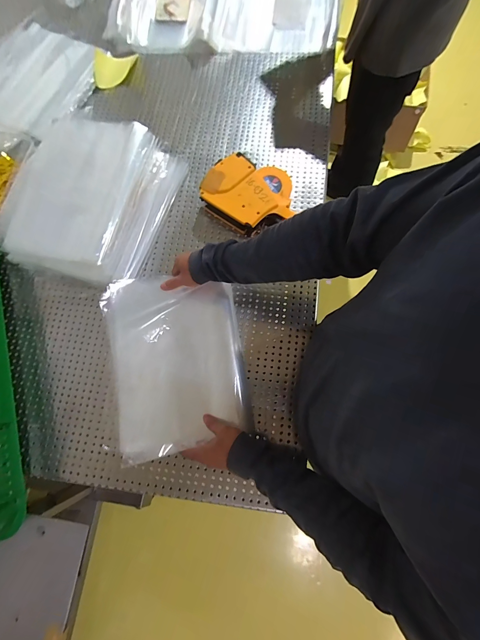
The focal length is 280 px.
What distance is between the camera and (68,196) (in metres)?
0.558

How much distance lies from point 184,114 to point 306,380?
26.61 inches

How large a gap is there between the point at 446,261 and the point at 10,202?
715 millimetres

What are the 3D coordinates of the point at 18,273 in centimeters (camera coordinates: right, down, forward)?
(-46.7, -9.5, 59.9)

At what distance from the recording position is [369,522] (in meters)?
0.327

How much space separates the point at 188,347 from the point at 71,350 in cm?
23.5

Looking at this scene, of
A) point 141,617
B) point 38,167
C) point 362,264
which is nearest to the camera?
point 362,264

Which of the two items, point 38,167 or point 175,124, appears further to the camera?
point 175,124

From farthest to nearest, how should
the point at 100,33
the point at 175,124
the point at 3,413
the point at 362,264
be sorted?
the point at 100,33 > the point at 175,124 > the point at 3,413 > the point at 362,264

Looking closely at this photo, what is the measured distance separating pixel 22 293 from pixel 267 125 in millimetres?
666

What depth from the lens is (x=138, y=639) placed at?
125.4cm

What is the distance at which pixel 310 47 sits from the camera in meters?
0.736

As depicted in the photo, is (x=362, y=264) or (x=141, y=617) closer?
(x=362, y=264)

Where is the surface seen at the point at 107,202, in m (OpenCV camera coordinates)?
(-0.260, -0.227, 0.559)

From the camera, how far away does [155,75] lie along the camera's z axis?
74.5 cm

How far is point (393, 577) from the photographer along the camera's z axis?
28.5cm

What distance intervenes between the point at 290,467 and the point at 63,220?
60.0 centimetres

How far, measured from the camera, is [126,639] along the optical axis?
120.4 cm

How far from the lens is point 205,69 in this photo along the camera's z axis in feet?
2.404

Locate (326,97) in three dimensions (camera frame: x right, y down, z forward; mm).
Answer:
(206, -528, 688)

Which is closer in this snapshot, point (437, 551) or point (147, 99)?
point (437, 551)

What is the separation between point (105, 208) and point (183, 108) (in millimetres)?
342

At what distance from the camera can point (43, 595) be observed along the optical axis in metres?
0.553
